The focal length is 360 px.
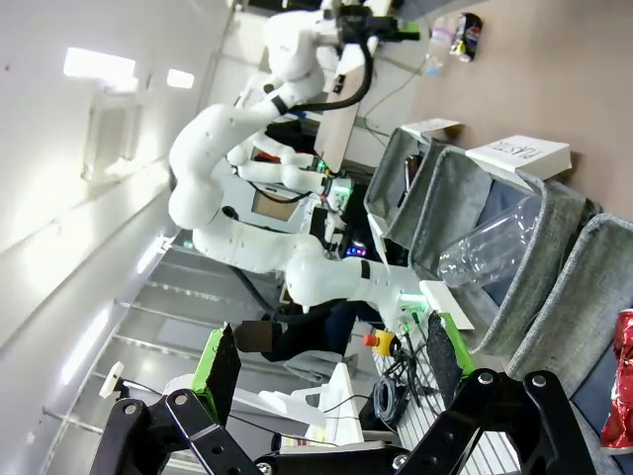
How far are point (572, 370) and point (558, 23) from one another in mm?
512

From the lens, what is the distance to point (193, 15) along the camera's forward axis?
369.7 cm

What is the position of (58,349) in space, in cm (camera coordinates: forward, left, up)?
(251.8, 227.0, -93.0)

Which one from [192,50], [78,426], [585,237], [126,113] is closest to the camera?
[585,237]

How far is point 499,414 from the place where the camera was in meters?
0.092

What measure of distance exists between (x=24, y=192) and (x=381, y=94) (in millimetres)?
2505

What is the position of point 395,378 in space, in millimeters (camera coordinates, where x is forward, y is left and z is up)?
(957, -221, -378)

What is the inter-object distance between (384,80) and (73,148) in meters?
2.416

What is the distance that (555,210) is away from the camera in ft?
1.031

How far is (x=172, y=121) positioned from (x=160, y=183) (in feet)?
2.671

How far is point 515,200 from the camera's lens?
19.28 inches

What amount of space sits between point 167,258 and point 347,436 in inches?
171.72

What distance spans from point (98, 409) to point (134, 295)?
1596mm

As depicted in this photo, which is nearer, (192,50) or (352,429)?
(352,429)

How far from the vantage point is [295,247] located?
898mm

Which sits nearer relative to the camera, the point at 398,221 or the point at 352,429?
the point at 398,221

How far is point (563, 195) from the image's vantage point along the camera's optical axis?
1.074ft

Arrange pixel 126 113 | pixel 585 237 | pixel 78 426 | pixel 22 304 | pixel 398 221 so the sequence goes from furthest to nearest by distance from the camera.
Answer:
pixel 126 113 → pixel 78 426 → pixel 22 304 → pixel 398 221 → pixel 585 237

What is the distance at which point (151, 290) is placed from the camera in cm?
419.7

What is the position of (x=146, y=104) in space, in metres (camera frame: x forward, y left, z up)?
(3.356, 1.803, 1.482)

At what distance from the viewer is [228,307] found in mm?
4427

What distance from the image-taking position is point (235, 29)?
517.4 cm

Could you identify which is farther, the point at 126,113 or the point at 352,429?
the point at 126,113
